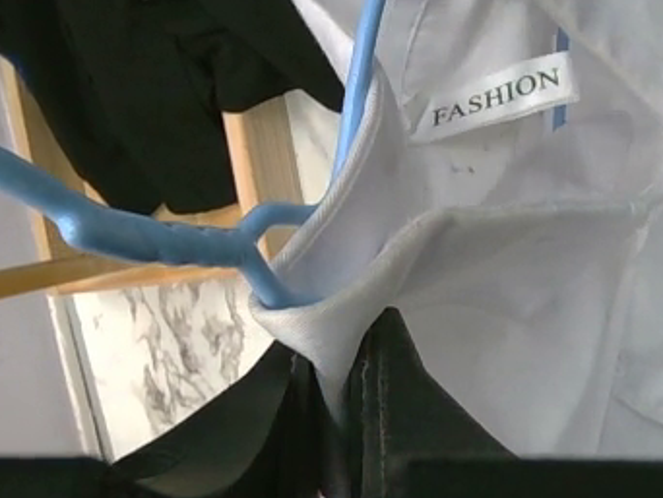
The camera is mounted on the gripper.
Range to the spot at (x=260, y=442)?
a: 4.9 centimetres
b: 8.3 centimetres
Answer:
b
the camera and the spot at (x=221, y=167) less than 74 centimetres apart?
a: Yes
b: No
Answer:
a
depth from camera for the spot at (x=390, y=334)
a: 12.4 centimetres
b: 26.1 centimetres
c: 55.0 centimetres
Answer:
a
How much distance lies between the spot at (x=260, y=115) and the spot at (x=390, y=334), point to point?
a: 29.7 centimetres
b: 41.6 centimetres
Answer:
b
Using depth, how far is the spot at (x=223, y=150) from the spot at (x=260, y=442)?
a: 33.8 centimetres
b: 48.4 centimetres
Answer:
b
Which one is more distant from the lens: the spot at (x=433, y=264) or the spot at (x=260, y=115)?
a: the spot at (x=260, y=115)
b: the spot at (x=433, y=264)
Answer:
a
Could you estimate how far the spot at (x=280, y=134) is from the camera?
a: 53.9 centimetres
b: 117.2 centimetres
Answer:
a
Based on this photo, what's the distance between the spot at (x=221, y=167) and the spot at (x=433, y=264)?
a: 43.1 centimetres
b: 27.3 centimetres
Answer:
a
